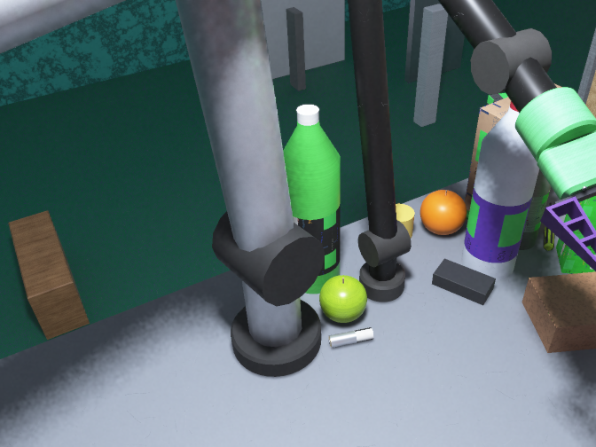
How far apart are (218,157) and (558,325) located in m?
0.527

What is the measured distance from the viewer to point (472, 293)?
3.022ft

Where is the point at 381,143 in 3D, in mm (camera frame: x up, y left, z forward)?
(110, -115, 803)

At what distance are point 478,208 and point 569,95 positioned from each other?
1.182ft

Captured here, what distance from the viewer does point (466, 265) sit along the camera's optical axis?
979 millimetres

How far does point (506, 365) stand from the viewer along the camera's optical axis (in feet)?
2.729

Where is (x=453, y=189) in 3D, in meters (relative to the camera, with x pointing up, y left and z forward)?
(0.068, -0.310, 1.166)

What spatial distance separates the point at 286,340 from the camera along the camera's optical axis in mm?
831

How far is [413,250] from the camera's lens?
1.031 metres

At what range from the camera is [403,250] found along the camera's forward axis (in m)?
0.893

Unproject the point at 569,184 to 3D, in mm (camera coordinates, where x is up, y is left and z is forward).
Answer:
(35, -249, 532)

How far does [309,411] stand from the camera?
79.2 cm

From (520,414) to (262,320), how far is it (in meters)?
0.363

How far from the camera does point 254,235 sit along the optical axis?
2.303 feet

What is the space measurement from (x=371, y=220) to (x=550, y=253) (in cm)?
36.1

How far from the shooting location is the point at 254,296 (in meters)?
0.779
